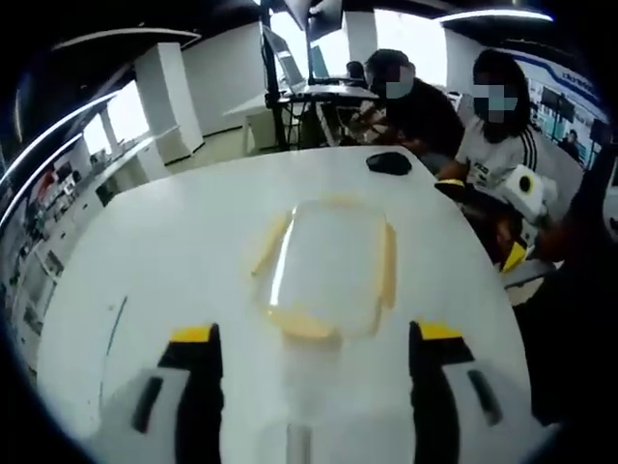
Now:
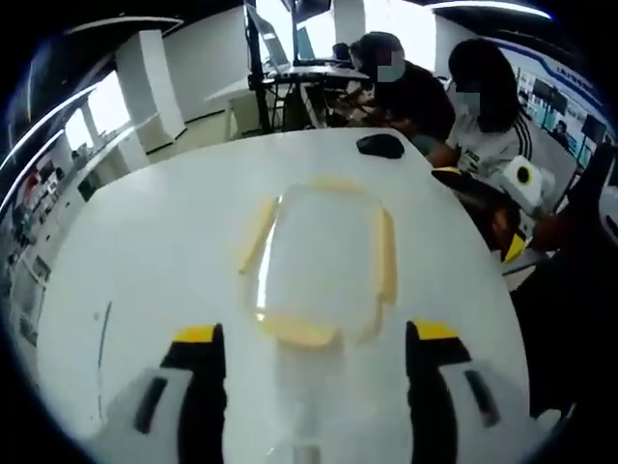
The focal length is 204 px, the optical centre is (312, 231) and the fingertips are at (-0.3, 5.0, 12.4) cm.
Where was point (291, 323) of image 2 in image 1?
[296, 317]
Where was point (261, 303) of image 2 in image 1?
[274, 299]
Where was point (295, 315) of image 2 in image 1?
[301, 311]
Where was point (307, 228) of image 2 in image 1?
[316, 238]
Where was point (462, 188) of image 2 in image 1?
[464, 200]
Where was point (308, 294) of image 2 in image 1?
[314, 294]
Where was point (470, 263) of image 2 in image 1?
[472, 273]
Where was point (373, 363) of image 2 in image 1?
[369, 361]
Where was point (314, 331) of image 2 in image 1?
[316, 325]
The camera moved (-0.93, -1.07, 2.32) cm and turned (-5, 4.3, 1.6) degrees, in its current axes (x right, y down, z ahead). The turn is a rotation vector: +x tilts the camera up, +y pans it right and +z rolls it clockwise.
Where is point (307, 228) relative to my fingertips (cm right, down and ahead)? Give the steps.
In image 1: (316, 238)
Lens distortion: small
Corrected for the turn = (316, 238) rotated by (5, -4.3, -1.6) degrees = (301, 220)
Shift in y = 220 − 228 = -8 px, too small to triangulate
Estimated depth ≈ 25.0 cm
Right of the camera = (x − centre x) × depth ÷ focal length = (307 − 312) × 25.0 ÷ 204 = -0.6 cm
Down from the camera = (y − centre y) × depth ÷ focal length = (228 − 231) × 25.0 ÷ 204 = -0.4 cm
Offset = (right, down, depth) − fingertips = (-0.6, -0.4, 25.0) − (-0.3, 5.0, 12.4) = (-0.3, -5.4, 12.6) cm
Between the fingers? no
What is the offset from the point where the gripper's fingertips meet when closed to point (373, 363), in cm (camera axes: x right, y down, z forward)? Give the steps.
In image 1: (369, 361)
Lens distortion: too large to triangulate
Estimated depth ≈ 14.5 cm
Right of the camera ≈ 5.3 cm
Down from the camera ≈ 11.5 cm
Offset = (right, down, depth) − fingertips = (5.3, 11.5, 14.5) − (-0.3, 5.0, 12.4) = (5.6, 6.5, 2.1) cm
Between the fingers? no
